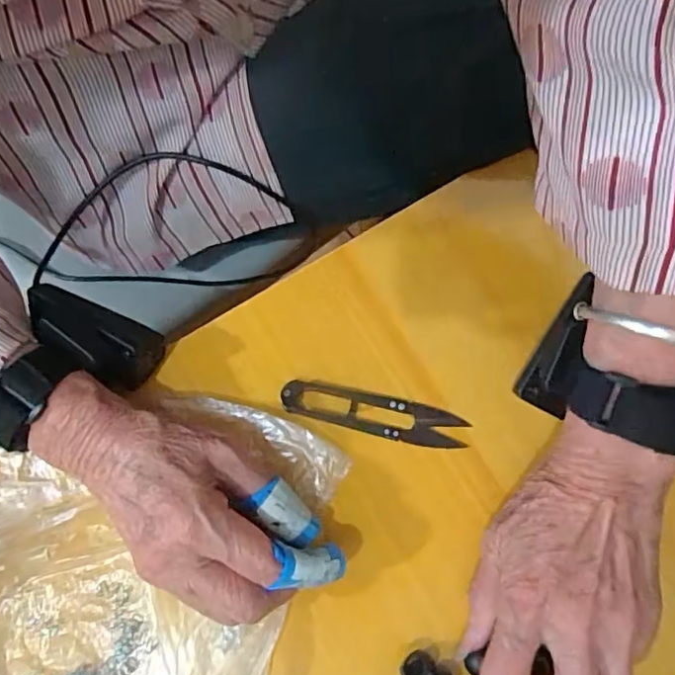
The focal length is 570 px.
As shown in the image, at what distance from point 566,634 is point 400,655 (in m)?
0.087

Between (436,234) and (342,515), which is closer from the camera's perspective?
(342,515)

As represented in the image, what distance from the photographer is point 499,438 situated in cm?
31.3

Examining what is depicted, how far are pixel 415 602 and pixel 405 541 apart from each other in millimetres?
32

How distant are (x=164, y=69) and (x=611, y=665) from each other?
37.3 cm

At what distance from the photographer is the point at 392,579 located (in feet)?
0.951

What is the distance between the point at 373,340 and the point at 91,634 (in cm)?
22.0

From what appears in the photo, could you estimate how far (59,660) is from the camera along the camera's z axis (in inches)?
10.77

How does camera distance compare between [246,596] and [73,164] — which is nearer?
[246,596]

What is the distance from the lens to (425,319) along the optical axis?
0.334m

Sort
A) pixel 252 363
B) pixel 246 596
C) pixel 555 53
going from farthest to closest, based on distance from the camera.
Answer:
pixel 252 363
pixel 246 596
pixel 555 53

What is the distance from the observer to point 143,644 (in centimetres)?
27.6

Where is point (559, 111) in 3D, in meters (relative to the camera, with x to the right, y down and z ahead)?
(0.080, -0.080, 0.221)

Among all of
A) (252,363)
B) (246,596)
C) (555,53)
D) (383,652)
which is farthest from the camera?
(252,363)

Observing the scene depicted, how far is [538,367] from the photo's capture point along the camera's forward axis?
28.5 cm

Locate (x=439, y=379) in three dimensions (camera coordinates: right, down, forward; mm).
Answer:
(57, 26, 322)

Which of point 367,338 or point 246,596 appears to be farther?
point 367,338

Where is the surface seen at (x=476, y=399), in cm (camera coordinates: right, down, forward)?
(7.9, 3.7, 32.0)

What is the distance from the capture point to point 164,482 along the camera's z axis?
0.821 ft

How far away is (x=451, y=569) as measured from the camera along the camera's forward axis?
28.9cm

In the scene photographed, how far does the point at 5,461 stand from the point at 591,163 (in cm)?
31.9

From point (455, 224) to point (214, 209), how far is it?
0.154 meters

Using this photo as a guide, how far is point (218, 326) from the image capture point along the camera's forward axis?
0.334m
